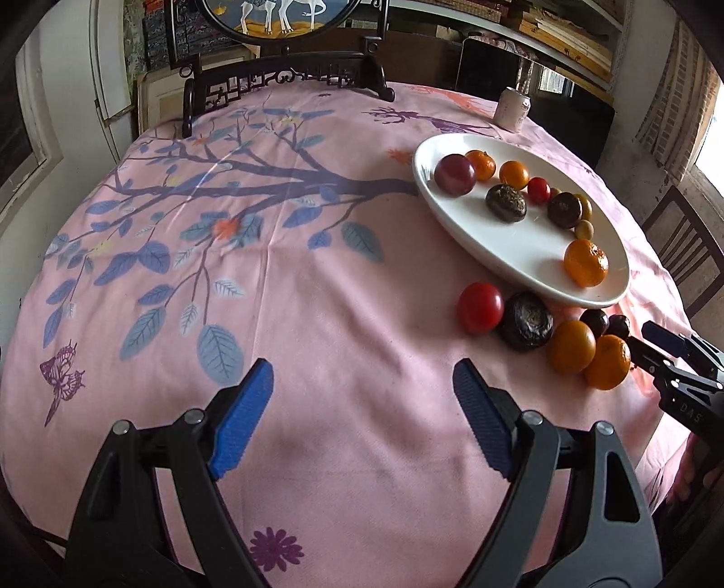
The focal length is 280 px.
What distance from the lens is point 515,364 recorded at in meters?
0.157

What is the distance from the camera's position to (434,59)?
0.858 meters

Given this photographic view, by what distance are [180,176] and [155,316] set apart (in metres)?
0.196

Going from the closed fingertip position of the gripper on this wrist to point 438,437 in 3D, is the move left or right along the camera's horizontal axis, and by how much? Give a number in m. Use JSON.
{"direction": "right", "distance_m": 0.041}

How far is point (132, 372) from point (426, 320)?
19.5 centimetres

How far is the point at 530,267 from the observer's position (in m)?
0.202

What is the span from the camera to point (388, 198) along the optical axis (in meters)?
0.241

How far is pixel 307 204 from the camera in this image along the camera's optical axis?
22.8 centimetres

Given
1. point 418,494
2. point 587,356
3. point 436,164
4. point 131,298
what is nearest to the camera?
point 418,494

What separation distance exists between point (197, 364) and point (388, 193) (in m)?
0.207

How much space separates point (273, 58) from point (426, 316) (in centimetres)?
49.9

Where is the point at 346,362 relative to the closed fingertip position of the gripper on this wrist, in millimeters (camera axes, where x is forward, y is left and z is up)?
(20, 8, -7)

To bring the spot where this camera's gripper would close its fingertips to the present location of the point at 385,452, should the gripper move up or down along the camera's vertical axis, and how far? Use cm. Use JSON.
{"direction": "down", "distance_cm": 4.9}

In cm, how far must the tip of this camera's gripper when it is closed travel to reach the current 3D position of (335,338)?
3.3

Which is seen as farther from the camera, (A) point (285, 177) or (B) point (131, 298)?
(A) point (285, 177)

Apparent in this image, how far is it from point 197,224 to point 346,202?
0.439 ft

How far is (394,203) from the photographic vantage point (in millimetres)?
238

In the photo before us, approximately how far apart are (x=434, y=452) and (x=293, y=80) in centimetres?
57.7

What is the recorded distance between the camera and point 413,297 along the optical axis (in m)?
0.182

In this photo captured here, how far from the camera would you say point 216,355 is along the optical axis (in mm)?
143

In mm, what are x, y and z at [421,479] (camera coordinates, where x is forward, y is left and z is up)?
(114, -30, -97)

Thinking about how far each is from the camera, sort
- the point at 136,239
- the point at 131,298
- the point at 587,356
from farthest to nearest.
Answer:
1. the point at 136,239
2. the point at 131,298
3. the point at 587,356

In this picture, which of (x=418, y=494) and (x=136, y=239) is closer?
(x=418, y=494)

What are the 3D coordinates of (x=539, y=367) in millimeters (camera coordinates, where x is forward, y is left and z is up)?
(156, -121, -55)

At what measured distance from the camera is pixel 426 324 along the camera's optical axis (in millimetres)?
171

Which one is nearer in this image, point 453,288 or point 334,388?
point 334,388

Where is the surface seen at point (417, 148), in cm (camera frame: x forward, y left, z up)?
(24.1, -5.4, 13.3)
